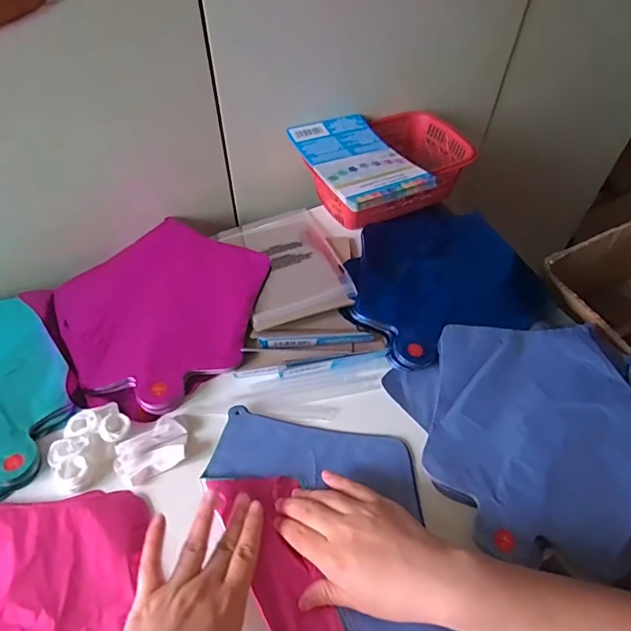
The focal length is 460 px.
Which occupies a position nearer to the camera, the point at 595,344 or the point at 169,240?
the point at 595,344

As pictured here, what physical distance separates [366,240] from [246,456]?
0.327 m

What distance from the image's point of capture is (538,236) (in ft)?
4.831

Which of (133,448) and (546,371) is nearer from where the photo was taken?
(133,448)

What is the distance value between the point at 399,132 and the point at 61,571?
68.5 centimetres

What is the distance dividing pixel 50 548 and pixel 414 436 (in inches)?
12.74

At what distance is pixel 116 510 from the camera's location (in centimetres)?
39.0

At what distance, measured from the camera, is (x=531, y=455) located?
0.419 metres

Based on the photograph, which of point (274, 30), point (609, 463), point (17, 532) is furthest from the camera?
point (274, 30)

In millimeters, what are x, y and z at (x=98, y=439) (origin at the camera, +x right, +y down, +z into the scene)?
(-200, 114, 421)

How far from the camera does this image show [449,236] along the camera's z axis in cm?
61.9

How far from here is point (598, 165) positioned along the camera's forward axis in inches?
47.90

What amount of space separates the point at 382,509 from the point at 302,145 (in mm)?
454

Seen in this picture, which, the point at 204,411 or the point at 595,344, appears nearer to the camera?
the point at 204,411

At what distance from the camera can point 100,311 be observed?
527mm

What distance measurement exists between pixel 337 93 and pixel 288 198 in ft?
0.566

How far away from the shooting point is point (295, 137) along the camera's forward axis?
1.990 feet

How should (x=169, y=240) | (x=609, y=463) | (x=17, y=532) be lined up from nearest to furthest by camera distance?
1. (x=17, y=532)
2. (x=609, y=463)
3. (x=169, y=240)

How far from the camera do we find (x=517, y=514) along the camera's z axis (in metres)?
0.378

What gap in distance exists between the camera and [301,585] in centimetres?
35.9

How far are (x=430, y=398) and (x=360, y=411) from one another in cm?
7.1

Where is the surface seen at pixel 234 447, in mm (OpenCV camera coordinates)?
(-76, 124, 426)

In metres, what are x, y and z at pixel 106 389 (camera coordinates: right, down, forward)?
(-0.210, 0.075, 0.459)
